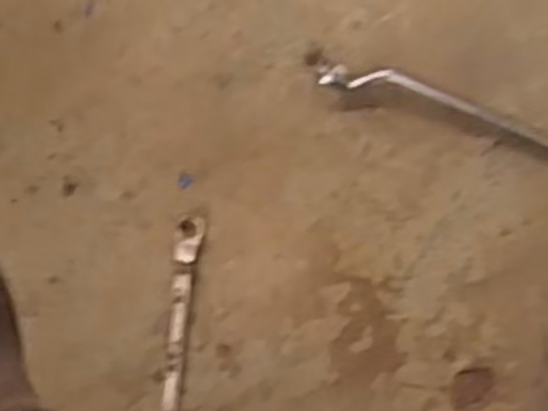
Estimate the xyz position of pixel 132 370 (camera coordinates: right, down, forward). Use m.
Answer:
(-0.095, 0.112, 0.675)

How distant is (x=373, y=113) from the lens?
679 mm

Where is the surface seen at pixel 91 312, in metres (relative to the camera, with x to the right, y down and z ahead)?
(-0.123, 0.073, 0.681)

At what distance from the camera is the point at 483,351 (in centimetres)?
66.1

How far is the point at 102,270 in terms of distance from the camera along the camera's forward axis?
0.683m

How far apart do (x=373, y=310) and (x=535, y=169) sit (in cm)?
15.1

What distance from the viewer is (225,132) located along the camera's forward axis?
0.684 meters

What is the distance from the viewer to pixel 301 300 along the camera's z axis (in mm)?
676

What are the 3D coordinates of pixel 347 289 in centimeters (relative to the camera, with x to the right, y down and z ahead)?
(5.1, 5.8, 67.2)

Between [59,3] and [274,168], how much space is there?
18.7cm

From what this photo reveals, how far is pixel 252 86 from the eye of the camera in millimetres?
686

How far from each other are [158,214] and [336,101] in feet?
0.478

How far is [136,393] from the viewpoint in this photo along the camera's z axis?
0.674 metres

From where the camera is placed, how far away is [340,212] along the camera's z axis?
67.6cm

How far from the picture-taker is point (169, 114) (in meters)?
0.689

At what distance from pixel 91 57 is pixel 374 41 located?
0.644 ft

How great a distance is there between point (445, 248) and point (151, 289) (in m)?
0.204

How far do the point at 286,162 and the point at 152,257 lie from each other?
0.112m
